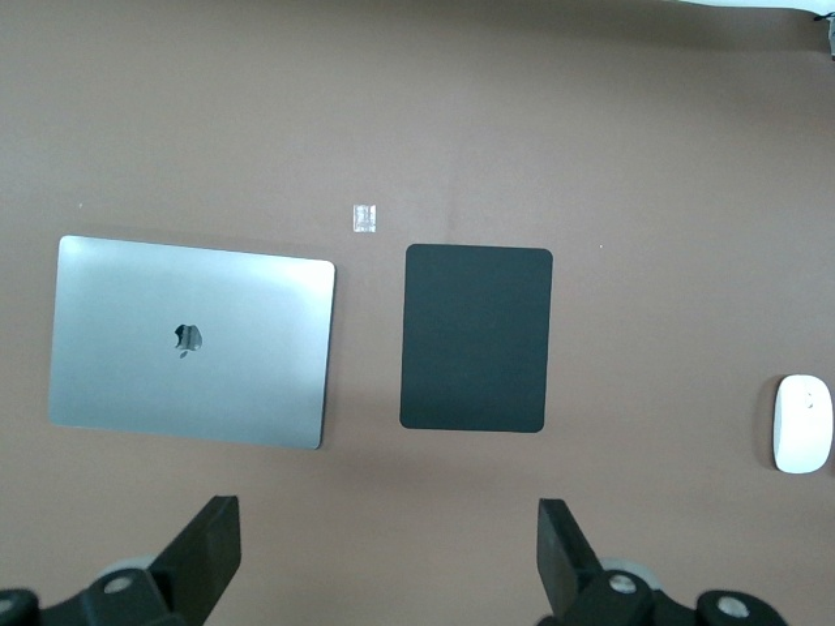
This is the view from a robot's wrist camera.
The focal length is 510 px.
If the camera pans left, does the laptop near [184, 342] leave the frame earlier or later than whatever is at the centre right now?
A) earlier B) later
B

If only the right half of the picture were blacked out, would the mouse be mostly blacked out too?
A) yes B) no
A

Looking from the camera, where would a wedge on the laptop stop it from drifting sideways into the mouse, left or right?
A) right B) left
A

